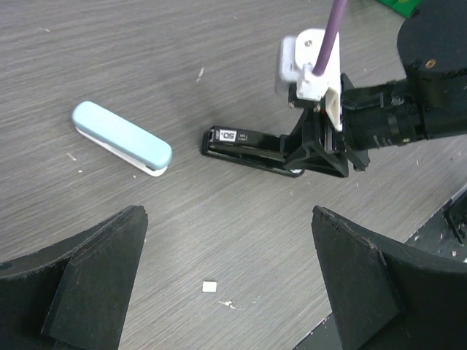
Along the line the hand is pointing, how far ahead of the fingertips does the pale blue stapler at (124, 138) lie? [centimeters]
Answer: roughly 12.6 cm
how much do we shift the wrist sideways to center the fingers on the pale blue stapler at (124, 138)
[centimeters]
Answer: left 10.3 cm
